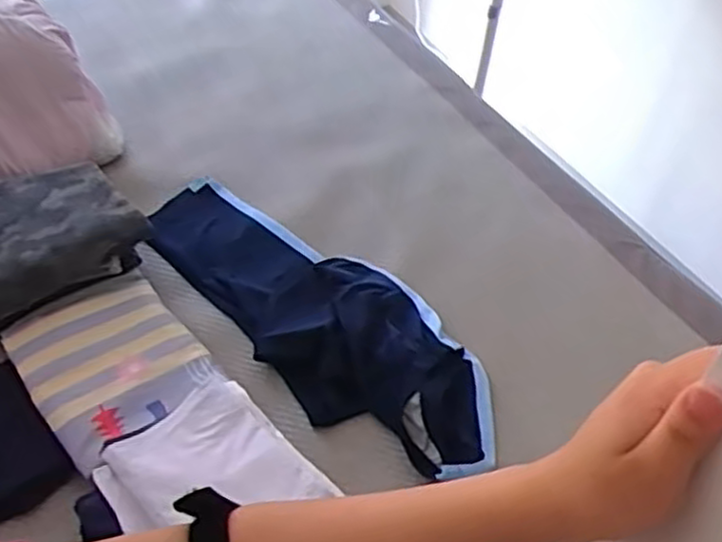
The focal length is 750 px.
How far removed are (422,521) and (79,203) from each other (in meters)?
1.052

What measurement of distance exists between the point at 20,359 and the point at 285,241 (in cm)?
50.9

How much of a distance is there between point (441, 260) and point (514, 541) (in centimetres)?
128.6

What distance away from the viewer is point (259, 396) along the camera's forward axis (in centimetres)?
121.3

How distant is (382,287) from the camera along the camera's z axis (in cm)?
135.3

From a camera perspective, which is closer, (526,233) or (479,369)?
(479,369)

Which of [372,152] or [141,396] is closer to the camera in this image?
[141,396]

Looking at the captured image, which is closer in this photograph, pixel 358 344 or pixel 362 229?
pixel 358 344

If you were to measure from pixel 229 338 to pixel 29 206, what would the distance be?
39.8 centimetres

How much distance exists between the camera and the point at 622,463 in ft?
1.020

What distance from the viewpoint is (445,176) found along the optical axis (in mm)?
1639

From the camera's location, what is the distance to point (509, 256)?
63.28 inches

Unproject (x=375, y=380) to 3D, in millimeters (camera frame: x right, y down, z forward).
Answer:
(23, 174, 1189)

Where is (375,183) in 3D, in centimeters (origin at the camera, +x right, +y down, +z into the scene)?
(3.1, -18.6, 160.9)

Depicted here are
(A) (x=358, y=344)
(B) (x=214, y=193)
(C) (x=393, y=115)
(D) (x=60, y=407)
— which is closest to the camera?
(D) (x=60, y=407)

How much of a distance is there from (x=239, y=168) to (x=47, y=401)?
0.667 m

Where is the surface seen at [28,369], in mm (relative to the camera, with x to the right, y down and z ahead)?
(-513, 152, 1158)

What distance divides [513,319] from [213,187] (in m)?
0.709

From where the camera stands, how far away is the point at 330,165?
1.600m

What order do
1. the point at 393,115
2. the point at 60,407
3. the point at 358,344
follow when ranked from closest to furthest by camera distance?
the point at 60,407 → the point at 358,344 → the point at 393,115

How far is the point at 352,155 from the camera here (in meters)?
1.618

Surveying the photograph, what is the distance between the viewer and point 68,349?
117.0 cm

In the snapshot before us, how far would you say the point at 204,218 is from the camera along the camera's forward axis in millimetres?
1513
